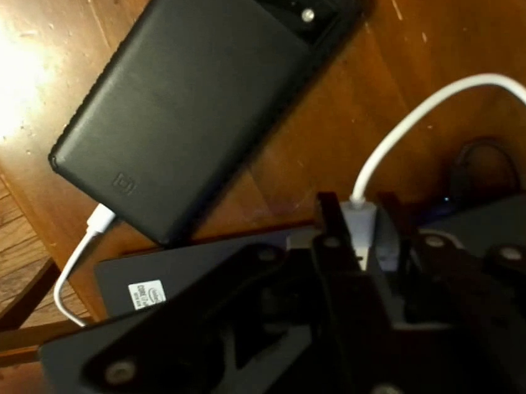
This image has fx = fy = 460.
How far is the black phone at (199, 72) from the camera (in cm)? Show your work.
True span ≈ 7.9 cm
Opposite edges: (134, 25), (272, 125)
Span in pixels = sqrt((272 - 134)^2 + (125 - 25)^2) = 170 px
Depth = focal length * true span / span in pixels = 460 * 7.9 / 170 = 21.4 cm
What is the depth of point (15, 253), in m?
1.040
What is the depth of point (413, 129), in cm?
22.8
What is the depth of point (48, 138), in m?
0.241
